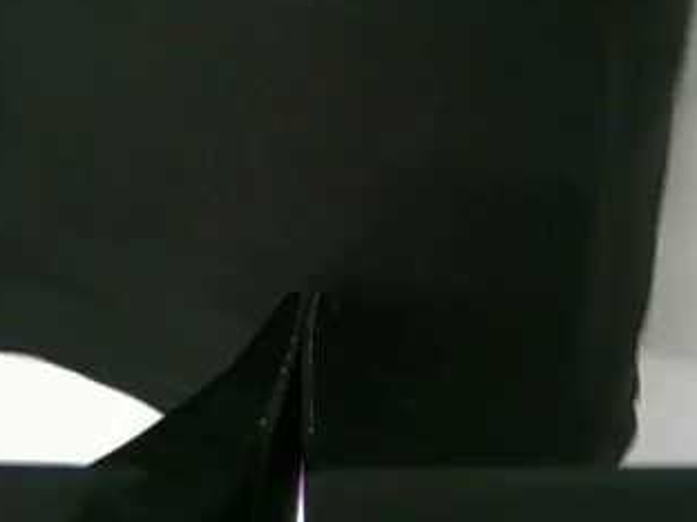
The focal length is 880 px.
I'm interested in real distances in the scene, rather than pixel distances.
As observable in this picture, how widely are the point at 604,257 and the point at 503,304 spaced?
0.089 feet

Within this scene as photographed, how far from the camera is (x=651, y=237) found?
19.3 centimetres

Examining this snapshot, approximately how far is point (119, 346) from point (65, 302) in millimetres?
22

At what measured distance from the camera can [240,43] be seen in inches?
7.83

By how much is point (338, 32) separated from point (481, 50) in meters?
0.03

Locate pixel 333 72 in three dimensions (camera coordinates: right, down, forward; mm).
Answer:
(-3, -42, 194)

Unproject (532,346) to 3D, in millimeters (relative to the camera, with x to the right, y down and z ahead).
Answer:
(45, 21, 215)

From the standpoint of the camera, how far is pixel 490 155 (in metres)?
0.19

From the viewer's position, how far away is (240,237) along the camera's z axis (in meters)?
0.23

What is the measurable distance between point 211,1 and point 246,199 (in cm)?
5.1

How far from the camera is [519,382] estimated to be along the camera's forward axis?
0.22 meters

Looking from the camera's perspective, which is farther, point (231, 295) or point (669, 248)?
point (231, 295)

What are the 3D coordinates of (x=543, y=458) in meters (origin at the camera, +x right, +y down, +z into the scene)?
(0.051, 0.051, 0.231)

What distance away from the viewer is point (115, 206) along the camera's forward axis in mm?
239

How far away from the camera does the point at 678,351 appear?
20.8 centimetres

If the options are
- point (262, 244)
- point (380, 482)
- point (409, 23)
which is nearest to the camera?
point (380, 482)

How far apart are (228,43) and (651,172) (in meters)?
0.10

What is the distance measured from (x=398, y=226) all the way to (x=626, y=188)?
0.175 ft

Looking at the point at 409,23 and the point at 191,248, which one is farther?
the point at 191,248

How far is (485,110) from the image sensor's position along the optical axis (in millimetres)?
186

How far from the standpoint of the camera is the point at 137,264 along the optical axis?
9.79 inches

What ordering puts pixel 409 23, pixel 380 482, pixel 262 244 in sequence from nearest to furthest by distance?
pixel 380 482
pixel 409 23
pixel 262 244
